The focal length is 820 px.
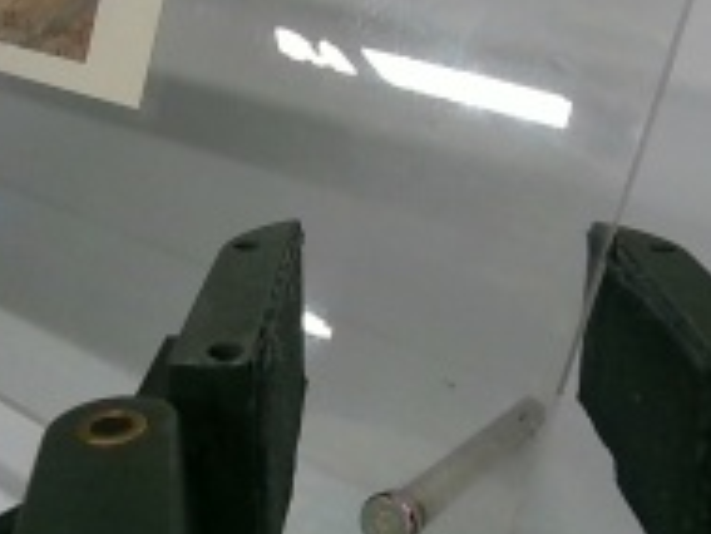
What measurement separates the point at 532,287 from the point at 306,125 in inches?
3.24

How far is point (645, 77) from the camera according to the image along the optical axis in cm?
21.7

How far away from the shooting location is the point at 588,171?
0.201m

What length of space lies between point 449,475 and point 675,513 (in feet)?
0.268

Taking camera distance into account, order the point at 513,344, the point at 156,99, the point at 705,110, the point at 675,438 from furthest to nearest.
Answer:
the point at 156,99, the point at 705,110, the point at 513,344, the point at 675,438

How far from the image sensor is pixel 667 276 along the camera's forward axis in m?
0.088

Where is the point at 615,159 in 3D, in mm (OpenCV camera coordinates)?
(65, -27, 202)

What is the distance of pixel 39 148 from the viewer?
0.789 ft

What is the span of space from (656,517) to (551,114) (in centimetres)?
14.9

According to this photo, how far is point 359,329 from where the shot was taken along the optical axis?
18.6 centimetres

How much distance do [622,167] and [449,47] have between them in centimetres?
6.7

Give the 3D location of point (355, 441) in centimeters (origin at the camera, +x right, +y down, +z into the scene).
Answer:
(0.0, 3.6, 17.0)

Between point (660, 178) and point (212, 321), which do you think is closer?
point (212, 321)

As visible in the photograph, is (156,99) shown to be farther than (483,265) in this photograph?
Yes

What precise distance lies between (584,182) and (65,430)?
6.16 inches

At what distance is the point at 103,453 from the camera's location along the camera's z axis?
67mm

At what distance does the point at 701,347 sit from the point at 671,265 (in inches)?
0.75

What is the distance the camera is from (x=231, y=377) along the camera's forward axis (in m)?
0.075

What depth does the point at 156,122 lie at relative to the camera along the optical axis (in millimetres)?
239

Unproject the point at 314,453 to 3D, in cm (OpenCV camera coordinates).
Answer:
(-0.8, 3.8, 16.9)

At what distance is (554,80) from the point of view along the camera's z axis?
0.223 m

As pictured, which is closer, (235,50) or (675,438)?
(675,438)

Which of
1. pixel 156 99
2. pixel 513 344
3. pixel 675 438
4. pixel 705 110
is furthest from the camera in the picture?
pixel 156 99
